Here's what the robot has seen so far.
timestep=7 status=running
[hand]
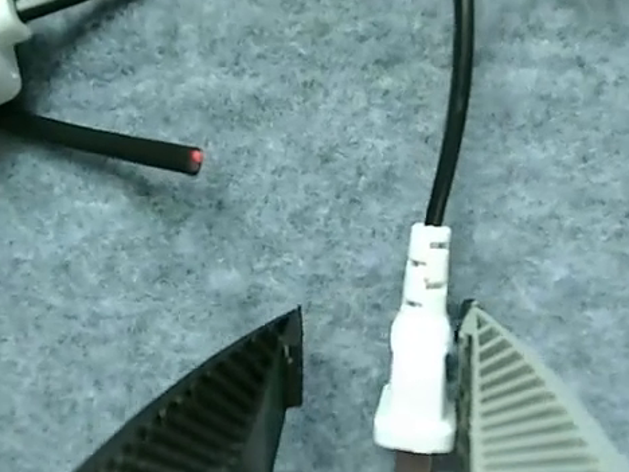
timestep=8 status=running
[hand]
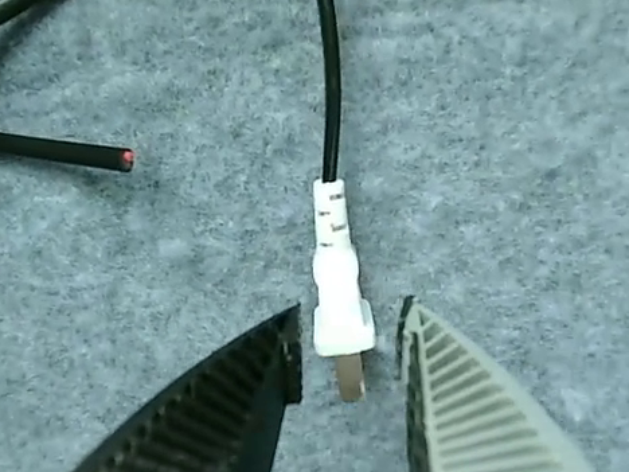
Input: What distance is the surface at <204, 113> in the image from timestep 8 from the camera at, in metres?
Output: 0.150 m.
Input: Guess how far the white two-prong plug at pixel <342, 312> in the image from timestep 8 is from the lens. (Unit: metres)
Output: 0.144 m.
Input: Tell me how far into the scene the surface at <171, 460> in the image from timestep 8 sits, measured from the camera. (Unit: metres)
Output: 0.088 m.
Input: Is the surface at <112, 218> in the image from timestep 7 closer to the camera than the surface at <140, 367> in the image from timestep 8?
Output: Yes.
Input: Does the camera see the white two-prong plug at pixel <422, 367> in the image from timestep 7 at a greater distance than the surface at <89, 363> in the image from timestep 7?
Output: No.
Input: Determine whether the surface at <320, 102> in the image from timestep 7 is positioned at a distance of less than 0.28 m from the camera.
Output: Yes.
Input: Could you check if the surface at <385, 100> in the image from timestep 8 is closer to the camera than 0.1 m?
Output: No.
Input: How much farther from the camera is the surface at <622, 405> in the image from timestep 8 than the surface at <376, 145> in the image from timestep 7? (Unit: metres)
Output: 0.032 m.
